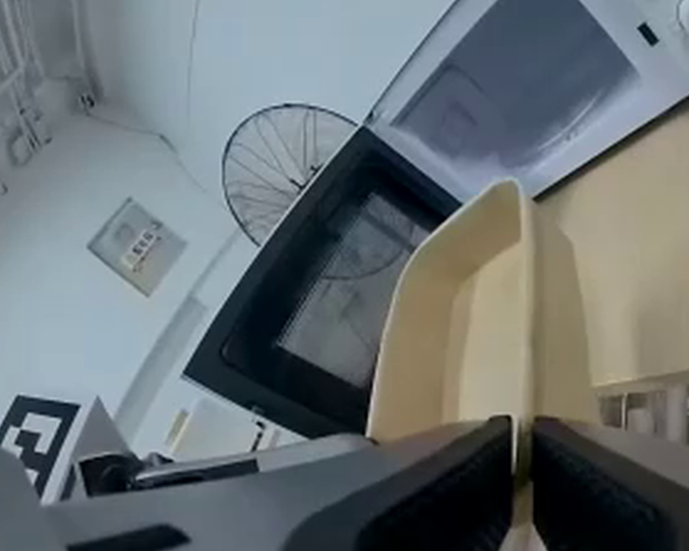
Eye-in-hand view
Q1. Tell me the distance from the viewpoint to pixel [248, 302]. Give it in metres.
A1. 0.416

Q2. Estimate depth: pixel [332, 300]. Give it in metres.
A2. 0.456

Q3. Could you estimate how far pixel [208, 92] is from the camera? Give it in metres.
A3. 2.384

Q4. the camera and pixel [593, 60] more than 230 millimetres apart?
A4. Yes

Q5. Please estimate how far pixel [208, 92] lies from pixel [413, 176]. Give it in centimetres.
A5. 233.9

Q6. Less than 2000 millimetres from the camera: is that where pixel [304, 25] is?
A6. Yes

